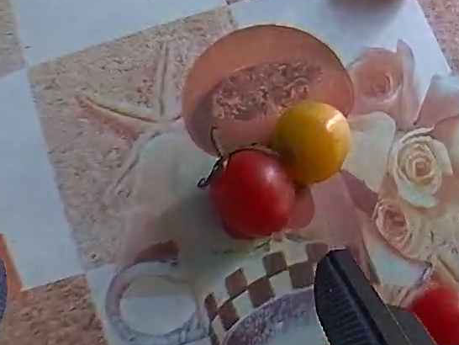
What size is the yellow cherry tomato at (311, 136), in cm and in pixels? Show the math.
True size ≈ 2.2 cm
Endpoints: (291, 106), (335, 172)
Size in pixels = sqrt((335 - 291)^2 + (172 - 106)^2) = 79 px
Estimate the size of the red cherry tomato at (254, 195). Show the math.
True size ≈ 2.4 cm
Endpoints: (234, 151), (272, 234)
Size in pixels = sqrt((272 - 234)^2 + (234 - 151)^2) = 91 px
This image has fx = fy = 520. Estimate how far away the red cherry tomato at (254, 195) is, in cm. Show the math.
Distance from the camera = focal length * true size / size in pixels = 520 * 2.4 / 91 = 13.7 cm
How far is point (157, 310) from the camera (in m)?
0.137
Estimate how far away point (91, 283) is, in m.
0.140
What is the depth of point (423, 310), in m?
0.122
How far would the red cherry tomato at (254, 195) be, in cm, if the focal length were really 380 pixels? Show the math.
Distance from the camera = focal length * true size / size in pixels = 380 * 2.4 / 91 = 10.0 cm
